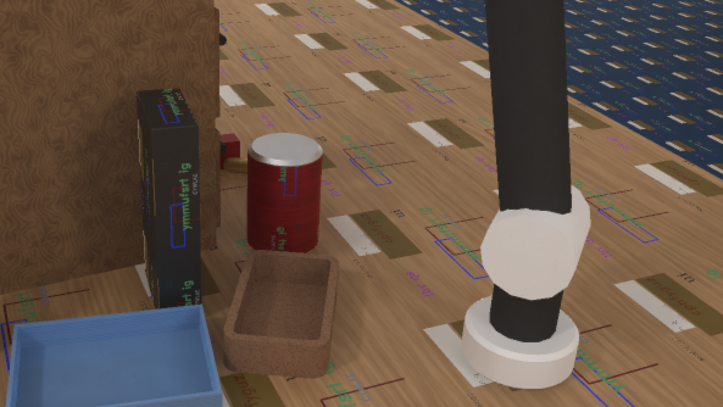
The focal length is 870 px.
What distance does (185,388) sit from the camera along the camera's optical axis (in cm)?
68.7

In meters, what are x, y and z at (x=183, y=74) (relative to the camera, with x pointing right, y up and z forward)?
(-0.162, 0.117, 0.781)

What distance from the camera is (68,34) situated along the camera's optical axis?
0.71 metres

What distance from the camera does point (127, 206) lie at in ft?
2.66

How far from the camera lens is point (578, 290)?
857 millimetres

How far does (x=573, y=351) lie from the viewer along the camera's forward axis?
28.35 inches

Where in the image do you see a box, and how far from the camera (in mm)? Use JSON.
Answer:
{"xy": [170, 198], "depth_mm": 706}

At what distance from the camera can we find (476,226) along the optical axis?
960mm

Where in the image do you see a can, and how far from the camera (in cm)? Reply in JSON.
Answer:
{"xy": [283, 193], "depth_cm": 83.2}

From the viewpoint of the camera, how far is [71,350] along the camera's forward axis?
0.72 metres

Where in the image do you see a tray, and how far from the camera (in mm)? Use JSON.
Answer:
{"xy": [110, 375], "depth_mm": 693}

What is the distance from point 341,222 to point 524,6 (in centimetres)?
40.3

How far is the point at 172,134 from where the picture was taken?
681 millimetres

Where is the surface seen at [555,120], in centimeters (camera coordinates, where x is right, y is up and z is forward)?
(14.2, 6.1, 63.8)

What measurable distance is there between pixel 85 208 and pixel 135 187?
49 millimetres
